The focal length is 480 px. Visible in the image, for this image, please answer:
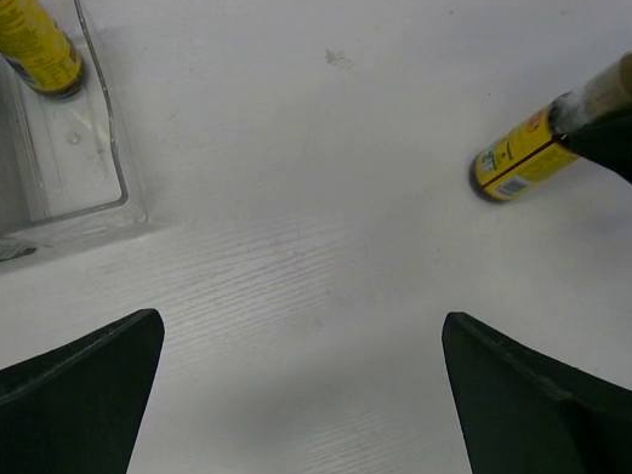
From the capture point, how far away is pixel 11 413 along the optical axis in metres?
0.077

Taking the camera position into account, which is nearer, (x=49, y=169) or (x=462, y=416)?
(x=462, y=416)

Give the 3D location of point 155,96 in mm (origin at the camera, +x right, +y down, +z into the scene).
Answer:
(-121, -106, 364)

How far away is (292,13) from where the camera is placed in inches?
15.19

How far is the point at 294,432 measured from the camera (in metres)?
0.321

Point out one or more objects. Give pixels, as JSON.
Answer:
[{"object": "clear rack", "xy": [119, 192]}]

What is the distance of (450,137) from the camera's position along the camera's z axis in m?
0.375

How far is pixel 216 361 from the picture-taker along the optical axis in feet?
1.074

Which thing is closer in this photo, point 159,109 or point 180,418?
point 180,418

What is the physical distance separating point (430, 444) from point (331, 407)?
0.075m

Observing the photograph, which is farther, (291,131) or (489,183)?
(291,131)

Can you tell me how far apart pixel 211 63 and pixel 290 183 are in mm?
113

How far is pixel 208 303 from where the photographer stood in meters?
0.335

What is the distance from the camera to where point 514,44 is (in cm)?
39.6

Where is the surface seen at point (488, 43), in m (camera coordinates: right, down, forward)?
(0.141, -0.159, 0.394)

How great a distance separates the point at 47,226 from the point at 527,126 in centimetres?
29.4

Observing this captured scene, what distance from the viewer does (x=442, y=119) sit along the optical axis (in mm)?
377

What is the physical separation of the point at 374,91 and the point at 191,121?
0.469 feet
